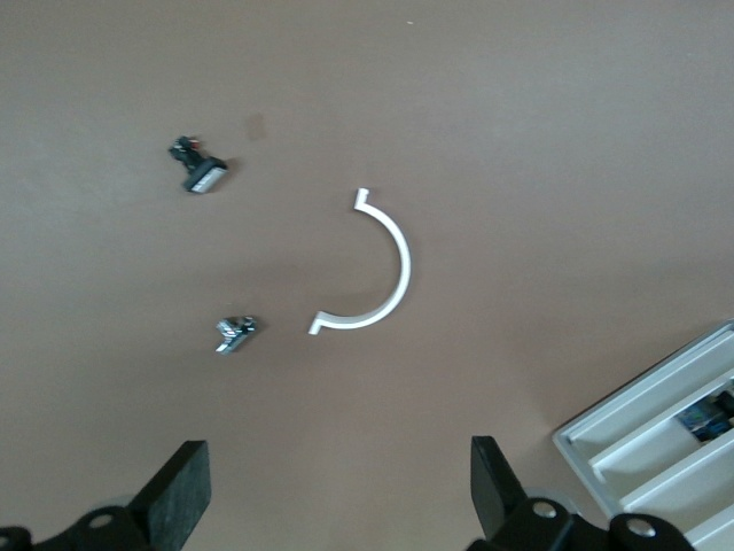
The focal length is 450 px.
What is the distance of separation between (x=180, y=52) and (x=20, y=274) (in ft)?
1.169

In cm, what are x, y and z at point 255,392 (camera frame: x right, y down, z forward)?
(-15.8, 15.3, 60.8)

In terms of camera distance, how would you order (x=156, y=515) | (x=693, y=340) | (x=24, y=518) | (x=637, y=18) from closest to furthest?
(x=156, y=515)
(x=637, y=18)
(x=693, y=340)
(x=24, y=518)

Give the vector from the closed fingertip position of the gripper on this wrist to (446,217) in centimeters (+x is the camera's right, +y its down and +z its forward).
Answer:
(10.4, -14.0, 38.7)

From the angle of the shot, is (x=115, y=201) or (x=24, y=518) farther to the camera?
(x=24, y=518)

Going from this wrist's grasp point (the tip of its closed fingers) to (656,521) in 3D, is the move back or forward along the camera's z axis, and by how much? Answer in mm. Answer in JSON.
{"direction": "back", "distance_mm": 69}

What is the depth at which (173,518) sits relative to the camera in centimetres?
12.3

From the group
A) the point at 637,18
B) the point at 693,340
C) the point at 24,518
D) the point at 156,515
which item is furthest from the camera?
the point at 24,518

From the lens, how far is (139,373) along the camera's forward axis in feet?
1.984

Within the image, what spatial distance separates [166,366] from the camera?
1.973 feet

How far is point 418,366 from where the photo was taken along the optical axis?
0.595 meters

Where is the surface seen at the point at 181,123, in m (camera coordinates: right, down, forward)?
(-0.227, -0.189, 0.531)

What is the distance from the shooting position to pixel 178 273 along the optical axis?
0.572 metres

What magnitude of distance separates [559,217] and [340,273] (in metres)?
0.282

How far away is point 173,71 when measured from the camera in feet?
1.700

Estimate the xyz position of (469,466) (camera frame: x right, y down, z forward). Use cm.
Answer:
(14.0, 26.4, 62.7)

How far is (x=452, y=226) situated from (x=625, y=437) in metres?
0.325

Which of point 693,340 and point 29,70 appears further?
point 693,340

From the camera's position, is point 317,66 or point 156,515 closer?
point 156,515

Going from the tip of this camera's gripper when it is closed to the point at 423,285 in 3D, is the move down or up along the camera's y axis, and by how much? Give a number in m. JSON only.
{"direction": "up", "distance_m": 0.056}

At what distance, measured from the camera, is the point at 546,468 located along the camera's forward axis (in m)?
0.626

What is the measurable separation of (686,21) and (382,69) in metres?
0.345

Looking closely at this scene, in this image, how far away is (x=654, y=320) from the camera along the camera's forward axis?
1.887ft

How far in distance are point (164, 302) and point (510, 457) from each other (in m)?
0.519

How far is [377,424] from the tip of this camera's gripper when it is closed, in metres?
0.471

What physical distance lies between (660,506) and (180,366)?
1.927 feet

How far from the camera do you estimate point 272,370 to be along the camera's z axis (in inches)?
23.63
